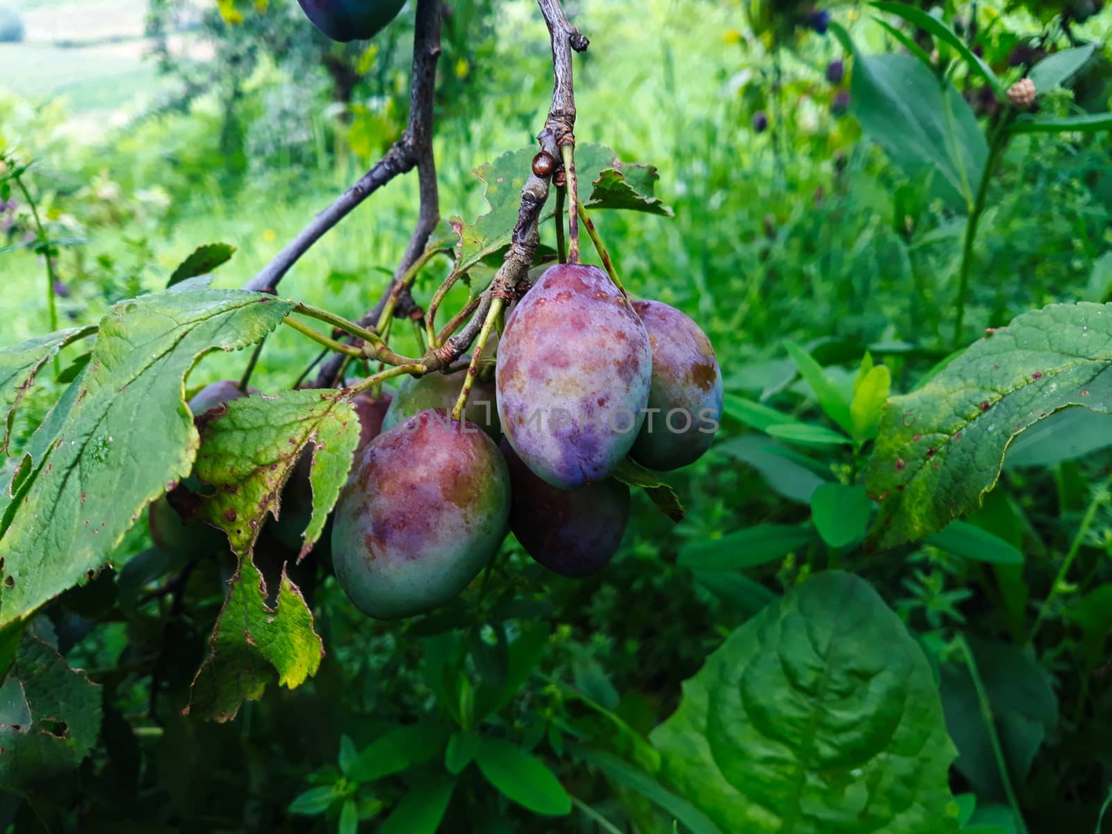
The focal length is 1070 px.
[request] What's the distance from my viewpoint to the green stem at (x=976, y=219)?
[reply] The green stem at (x=976, y=219) sits about 386 mm away.
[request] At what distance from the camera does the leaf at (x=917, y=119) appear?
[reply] The camera is 417 mm from the leaf at (x=917, y=119).
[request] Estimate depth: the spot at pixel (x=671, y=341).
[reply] I'd estimate 236 mm.
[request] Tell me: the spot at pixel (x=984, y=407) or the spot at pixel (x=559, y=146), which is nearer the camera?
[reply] The spot at pixel (x=559, y=146) is nearer.
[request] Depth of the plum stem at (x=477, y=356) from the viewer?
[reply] It's about 225 mm away.
